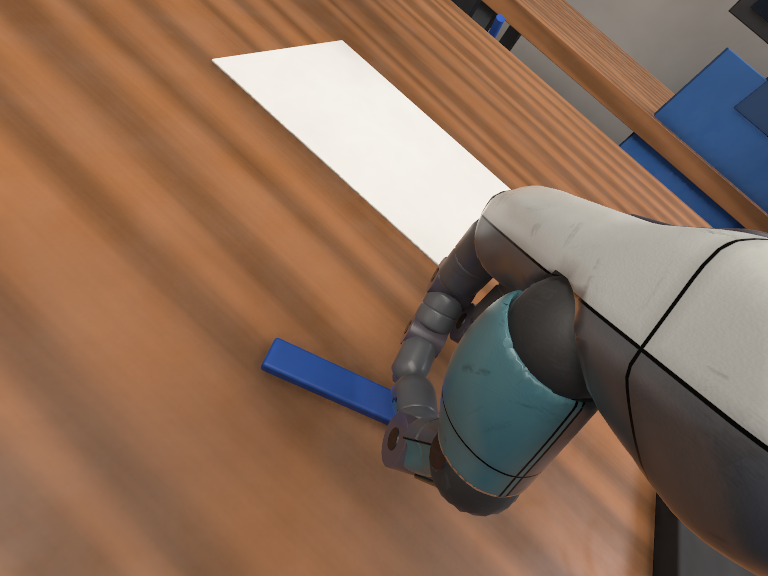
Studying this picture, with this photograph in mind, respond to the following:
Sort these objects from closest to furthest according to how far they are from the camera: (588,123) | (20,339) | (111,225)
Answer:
(20,339)
(111,225)
(588,123)

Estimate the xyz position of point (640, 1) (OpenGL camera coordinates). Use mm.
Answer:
(1057, 1181, -1634)

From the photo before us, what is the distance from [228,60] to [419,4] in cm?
45.7

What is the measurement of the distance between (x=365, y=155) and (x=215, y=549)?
29.0 centimetres

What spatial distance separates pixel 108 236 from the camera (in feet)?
0.672

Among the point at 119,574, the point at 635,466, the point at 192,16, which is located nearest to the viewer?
the point at 119,574

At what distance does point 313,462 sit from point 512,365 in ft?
0.438

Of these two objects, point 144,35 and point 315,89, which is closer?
point 144,35

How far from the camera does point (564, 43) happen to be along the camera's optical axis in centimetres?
102.0

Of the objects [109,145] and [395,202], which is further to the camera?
[395,202]

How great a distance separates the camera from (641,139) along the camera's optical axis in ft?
3.471

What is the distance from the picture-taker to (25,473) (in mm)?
144

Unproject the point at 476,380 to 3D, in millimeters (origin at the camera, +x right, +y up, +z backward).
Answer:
(24, -24, -102)

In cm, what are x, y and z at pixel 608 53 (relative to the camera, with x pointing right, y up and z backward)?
(69.4, 72.5, -122.6)

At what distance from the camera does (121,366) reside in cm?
17.6

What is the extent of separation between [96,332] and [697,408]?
21.3 cm

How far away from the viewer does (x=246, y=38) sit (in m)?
0.362

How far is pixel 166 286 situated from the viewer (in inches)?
8.05

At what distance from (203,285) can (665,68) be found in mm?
2191

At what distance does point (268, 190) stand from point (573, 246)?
0.738 ft

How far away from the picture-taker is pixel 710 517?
0.202 ft

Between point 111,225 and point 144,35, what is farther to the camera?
point 144,35

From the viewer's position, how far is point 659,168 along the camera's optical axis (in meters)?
1.071
